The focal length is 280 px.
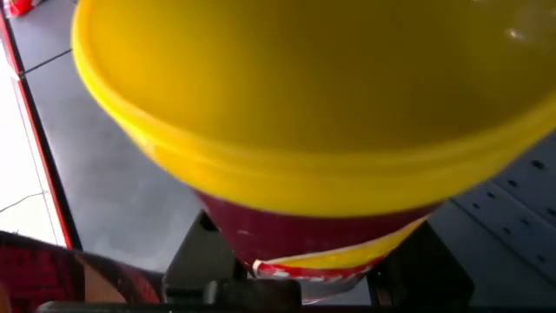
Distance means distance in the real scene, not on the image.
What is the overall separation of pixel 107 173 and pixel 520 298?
1.187 ft

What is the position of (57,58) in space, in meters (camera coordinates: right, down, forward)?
(-0.314, -0.142, 0.405)

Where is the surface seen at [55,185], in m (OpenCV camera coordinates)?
(-0.229, 0.029, 0.292)

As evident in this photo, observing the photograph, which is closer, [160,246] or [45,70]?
[160,246]

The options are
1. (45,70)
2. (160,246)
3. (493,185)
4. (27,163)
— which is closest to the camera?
(493,185)

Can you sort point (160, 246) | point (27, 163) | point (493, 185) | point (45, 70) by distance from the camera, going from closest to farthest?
point (493, 185)
point (160, 246)
point (27, 163)
point (45, 70)

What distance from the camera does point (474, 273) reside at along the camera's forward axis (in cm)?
20.4

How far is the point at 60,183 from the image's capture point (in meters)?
0.292

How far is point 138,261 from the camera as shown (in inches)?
9.41

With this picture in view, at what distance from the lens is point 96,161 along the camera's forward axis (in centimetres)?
30.0

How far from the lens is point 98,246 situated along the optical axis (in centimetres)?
25.0

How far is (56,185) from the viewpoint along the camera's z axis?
291mm

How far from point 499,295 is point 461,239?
0.132 feet

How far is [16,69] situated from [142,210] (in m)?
0.338

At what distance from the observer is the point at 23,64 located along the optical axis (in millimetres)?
409

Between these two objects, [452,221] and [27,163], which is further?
[27,163]

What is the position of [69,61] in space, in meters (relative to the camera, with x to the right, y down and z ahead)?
(-0.292, -0.136, 0.398)

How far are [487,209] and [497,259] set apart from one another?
0.037 metres

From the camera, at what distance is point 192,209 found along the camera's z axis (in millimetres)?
258

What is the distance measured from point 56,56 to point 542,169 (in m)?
0.553

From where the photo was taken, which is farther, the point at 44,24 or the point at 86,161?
the point at 44,24

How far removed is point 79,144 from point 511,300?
41.3 cm

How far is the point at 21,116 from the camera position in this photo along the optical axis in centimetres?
35.1
